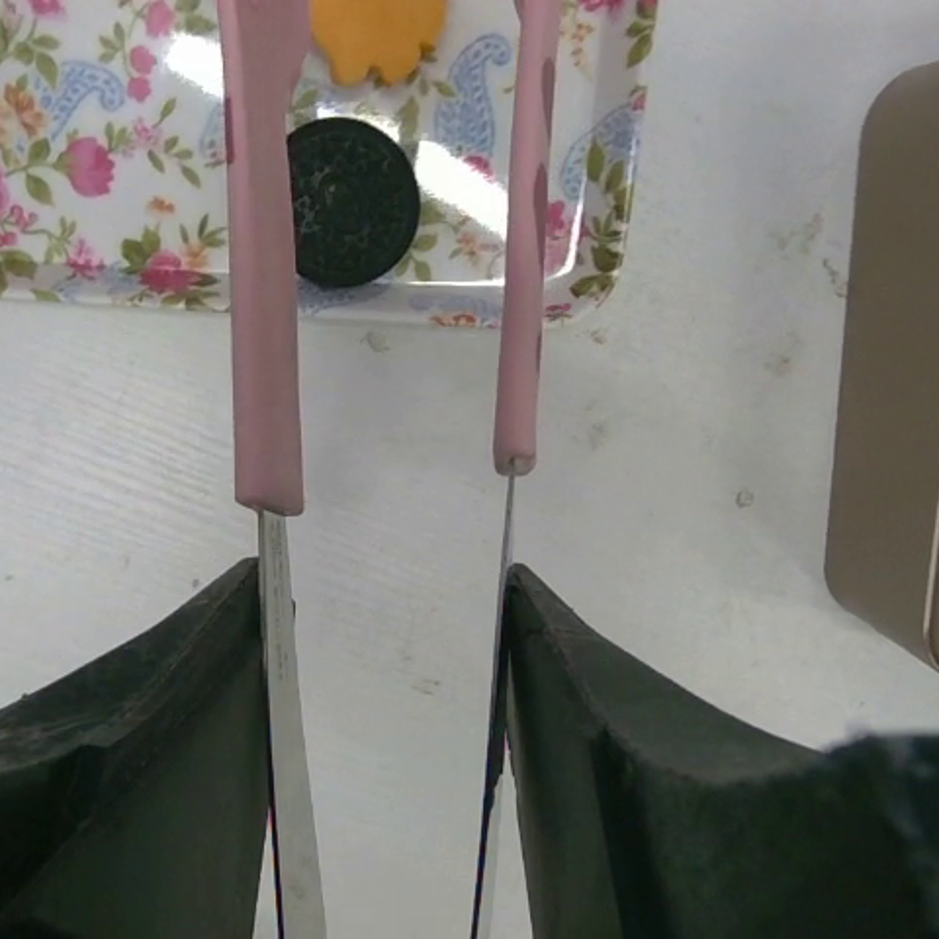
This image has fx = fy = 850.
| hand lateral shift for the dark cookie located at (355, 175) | 1.3 cm left |
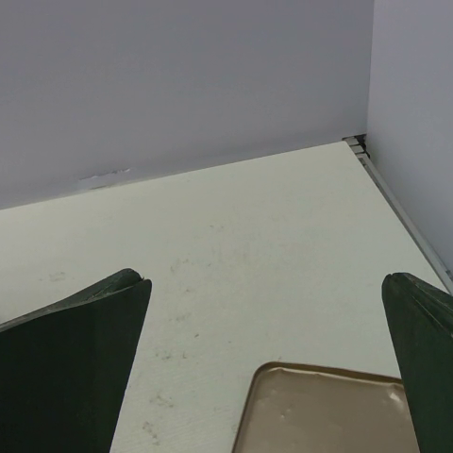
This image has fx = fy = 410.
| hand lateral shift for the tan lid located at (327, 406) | 6.0 cm right |
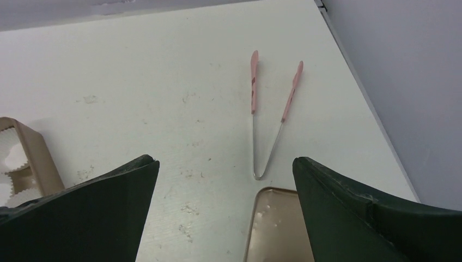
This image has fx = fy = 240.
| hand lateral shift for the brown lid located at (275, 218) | 7.2 cm right |
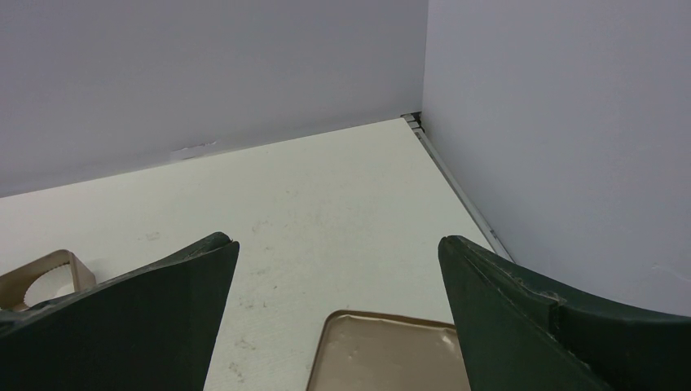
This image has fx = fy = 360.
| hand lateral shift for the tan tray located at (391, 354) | 5.9 cm right |
